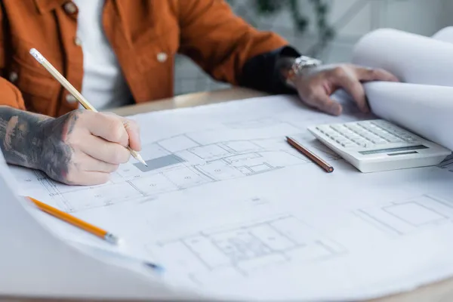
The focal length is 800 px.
Checking the wristwatch against the white calculator at (379, 145), the farther from the camera turns out to be the wristwatch.
Measured along its longest side, the white calculator at (379, 145) is about 17.2 cm.
